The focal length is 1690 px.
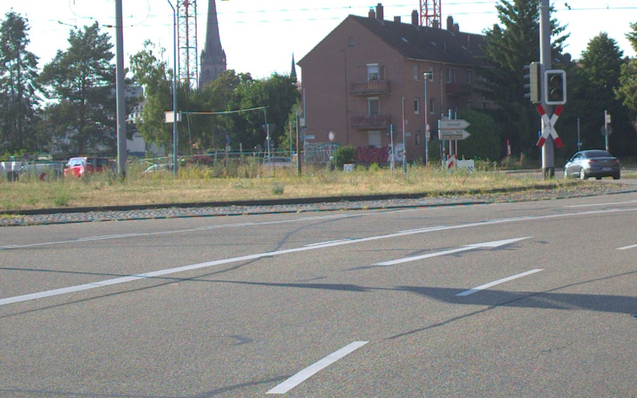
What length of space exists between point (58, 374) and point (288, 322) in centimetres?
334

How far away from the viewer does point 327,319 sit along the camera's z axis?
47.8ft

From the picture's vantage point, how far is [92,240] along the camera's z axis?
24.8m

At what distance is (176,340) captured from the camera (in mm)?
13125

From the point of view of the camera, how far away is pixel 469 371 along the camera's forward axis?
1124 cm

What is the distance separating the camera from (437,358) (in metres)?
11.9

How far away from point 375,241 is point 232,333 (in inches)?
426

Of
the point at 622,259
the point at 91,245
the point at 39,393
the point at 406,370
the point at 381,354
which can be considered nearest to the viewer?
the point at 39,393

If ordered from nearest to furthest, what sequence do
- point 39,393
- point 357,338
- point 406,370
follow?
point 39,393
point 406,370
point 357,338

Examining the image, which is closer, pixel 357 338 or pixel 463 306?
pixel 357 338

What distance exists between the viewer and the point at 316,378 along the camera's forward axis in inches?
431

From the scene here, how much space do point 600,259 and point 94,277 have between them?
6.11 meters

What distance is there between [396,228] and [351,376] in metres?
15.8

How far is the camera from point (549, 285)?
57.2 ft

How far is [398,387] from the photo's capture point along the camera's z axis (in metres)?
10.5

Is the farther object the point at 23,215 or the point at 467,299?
the point at 23,215

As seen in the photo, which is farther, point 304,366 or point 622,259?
point 622,259

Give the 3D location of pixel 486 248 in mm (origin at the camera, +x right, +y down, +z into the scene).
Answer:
(2223, 660, 22392)

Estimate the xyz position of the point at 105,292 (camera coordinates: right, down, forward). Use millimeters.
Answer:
(-2148, 940, 17181)

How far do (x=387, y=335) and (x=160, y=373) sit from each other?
8.58ft

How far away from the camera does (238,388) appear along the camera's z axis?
1049 centimetres

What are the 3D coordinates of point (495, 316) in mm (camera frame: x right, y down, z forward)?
(1534, 1011, 14695)

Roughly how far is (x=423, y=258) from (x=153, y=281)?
155 inches
